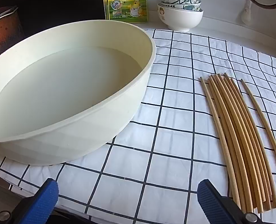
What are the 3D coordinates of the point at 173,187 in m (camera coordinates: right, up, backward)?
(0.037, -0.076, -0.162)

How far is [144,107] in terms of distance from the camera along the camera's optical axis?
244 millimetres

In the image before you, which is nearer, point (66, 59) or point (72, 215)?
point (72, 215)

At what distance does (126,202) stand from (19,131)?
6.35 inches

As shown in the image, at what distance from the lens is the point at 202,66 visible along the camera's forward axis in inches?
12.87

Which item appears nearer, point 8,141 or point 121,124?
point 8,141

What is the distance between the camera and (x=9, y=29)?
25.5cm

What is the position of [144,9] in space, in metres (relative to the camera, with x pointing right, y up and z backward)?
(0.025, 0.338, -0.497)

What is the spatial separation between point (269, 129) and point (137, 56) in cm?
24.5

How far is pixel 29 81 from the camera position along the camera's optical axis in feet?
0.861

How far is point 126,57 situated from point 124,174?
0.660 ft

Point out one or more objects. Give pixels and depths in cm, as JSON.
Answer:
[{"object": "checked cloth", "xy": [174, 117], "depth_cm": 23.2}, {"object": "cream basin", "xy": [60, 92], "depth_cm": 23.5}]

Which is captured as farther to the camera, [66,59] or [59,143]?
[66,59]

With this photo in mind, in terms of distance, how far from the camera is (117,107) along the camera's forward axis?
14.9cm

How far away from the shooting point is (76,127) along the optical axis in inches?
5.10

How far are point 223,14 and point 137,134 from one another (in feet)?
1.811

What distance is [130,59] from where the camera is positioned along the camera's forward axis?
290mm

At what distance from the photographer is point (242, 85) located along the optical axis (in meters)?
0.292
